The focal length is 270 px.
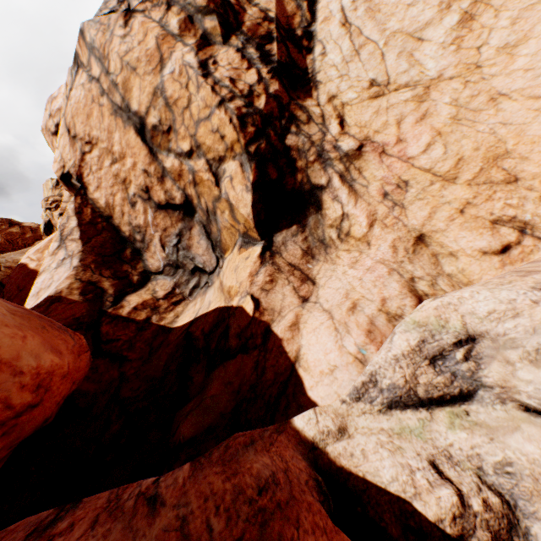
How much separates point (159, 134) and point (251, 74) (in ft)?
16.4

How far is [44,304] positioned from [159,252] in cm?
543

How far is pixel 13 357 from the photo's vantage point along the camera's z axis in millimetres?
5000

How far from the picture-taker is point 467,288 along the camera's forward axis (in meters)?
5.23

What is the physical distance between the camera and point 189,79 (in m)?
11.5

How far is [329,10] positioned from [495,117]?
9.01 m

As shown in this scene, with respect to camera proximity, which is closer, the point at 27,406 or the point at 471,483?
the point at 471,483

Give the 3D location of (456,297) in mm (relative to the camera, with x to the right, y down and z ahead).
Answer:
(3537, 508, 5156)

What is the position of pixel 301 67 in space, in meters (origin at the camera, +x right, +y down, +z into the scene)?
(1.43, -9.43, 12.55)

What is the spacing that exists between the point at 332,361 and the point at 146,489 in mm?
4712

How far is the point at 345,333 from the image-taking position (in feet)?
24.6

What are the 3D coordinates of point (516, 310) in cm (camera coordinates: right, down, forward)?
(407, 67, 448)

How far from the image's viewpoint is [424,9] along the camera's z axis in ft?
36.7

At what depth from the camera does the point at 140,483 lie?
4.35m

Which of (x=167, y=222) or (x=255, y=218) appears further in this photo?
(x=167, y=222)

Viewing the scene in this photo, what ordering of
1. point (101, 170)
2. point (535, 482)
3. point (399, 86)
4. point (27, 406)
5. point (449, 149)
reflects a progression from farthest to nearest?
point (101, 170), point (399, 86), point (449, 149), point (27, 406), point (535, 482)

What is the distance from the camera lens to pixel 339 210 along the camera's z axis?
10.9 meters

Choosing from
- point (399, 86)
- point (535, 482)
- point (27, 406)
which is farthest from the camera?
point (399, 86)

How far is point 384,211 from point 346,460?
7.73 metres

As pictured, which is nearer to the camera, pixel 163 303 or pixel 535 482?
pixel 535 482

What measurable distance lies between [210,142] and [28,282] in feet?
47.7

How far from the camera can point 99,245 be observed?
14.4 meters

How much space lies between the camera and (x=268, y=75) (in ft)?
37.6
